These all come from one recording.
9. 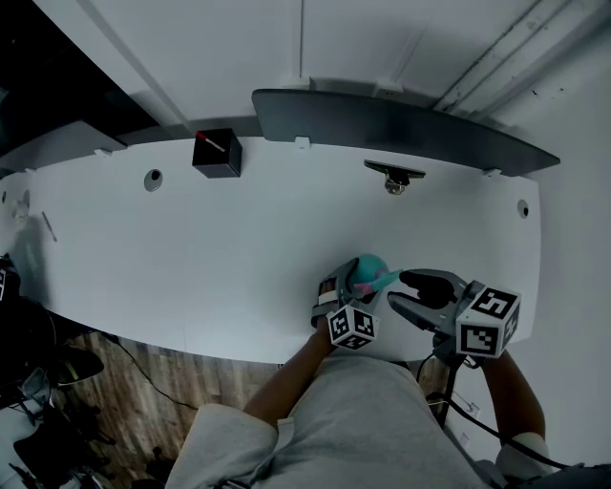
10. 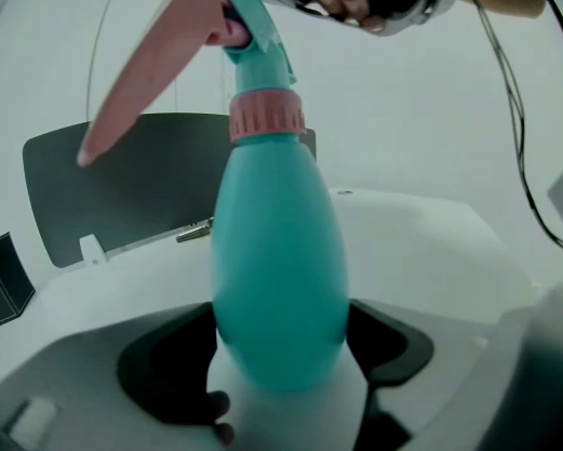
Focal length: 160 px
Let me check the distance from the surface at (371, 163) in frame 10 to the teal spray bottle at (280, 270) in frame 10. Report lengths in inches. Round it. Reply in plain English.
The vector from the surface at (371, 163) in frame 10 to the teal spray bottle at (280, 270) in frame 10 has a length of 31 inches.
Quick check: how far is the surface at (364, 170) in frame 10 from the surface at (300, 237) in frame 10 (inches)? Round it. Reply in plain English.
Straight-line distance, the surface at (364, 170) in frame 10 to the surface at (300, 237) in frame 10: 30 inches.
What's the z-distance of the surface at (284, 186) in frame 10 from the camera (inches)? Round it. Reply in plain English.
The camera is separated from the surface at (284, 186) in frame 10 by 3 inches.
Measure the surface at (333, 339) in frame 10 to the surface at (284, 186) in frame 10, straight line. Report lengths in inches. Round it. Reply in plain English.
The Euclidean distance from the surface at (333, 339) in frame 10 to the surface at (284, 186) in frame 10 measures 3 inches.
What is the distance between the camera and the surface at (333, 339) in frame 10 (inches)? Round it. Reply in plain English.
The surface at (333, 339) in frame 10 appears at a camera distance of 3 inches.
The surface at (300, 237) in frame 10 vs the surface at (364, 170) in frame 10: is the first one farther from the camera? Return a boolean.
False
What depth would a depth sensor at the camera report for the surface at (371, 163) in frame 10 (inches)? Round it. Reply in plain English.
The camera is separated from the surface at (371, 163) in frame 10 by 26 inches.
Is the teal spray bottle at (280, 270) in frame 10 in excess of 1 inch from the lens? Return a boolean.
True
